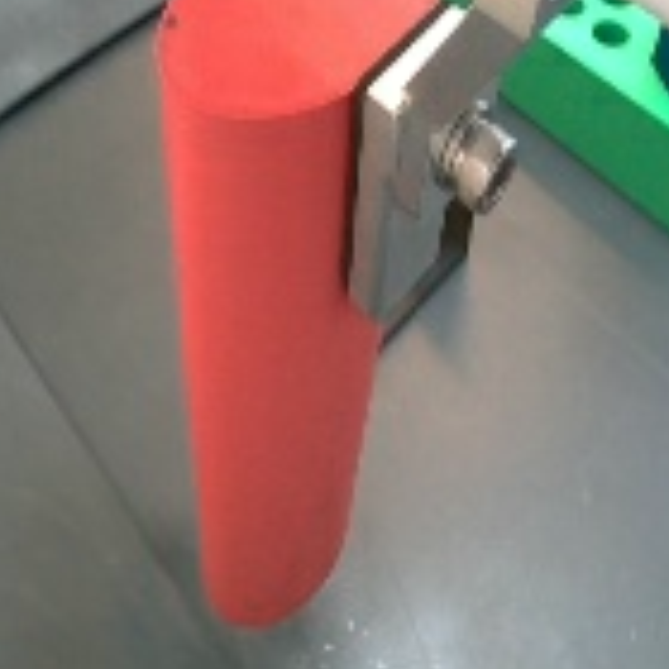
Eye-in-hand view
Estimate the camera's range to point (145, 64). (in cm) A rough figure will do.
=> 54 centimetres
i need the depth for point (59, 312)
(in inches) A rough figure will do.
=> 17 inches
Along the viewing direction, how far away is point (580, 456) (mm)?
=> 385 millimetres
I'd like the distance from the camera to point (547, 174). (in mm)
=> 479 millimetres
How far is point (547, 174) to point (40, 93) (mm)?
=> 355 millimetres
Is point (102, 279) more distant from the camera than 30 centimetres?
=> yes
